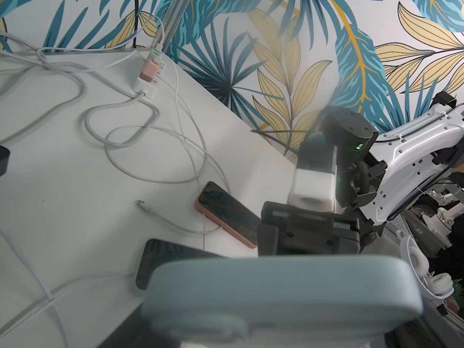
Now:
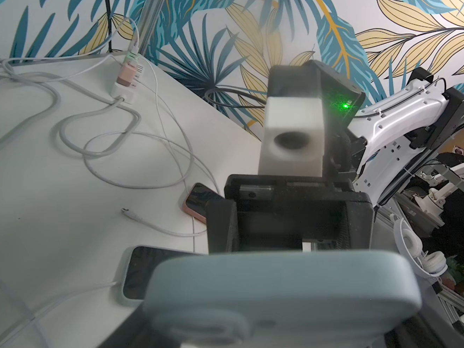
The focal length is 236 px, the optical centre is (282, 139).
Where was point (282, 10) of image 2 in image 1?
[303, 18]
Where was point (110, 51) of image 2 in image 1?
[134, 47]
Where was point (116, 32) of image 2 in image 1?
[142, 29]
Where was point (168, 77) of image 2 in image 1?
[186, 76]
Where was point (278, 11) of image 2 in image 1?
[299, 19]
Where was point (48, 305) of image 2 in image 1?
[65, 288]
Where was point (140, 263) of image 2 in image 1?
[153, 256]
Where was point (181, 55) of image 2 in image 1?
[201, 55]
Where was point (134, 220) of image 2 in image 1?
[149, 213]
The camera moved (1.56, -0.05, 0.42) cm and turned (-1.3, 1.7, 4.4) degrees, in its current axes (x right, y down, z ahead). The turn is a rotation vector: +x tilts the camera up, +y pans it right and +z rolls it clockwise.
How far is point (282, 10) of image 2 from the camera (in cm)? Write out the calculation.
Same point in image 1: (303, 18)
Lens distortion: small, but non-square pixels can throw off triangulation
Depth ≈ 73.0 cm
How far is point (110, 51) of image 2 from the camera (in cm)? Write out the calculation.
Same point in image 1: (134, 47)
Lens distortion: small, but non-square pixels can throw off triangulation
Depth ≈ 71.0 cm
